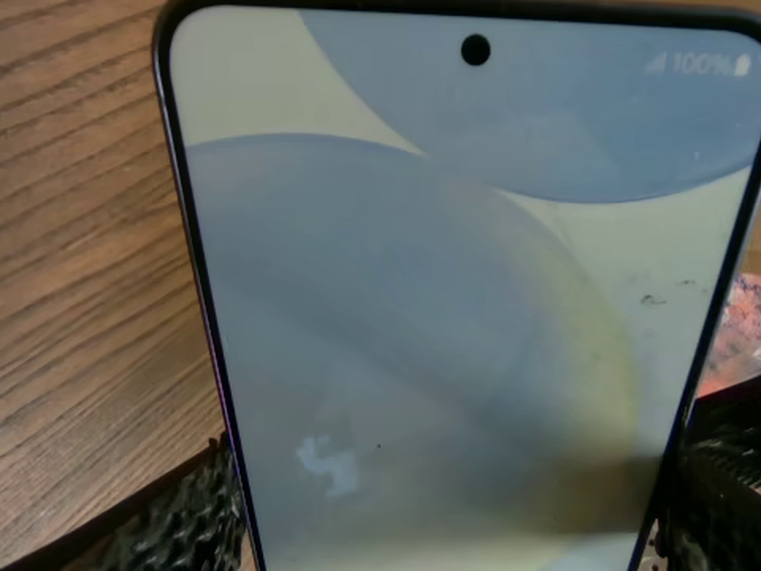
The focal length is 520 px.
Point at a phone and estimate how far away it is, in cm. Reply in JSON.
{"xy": [473, 168], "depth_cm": 6.5}
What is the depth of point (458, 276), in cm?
7.1
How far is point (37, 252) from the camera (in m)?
0.167
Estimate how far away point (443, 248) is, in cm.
7.0
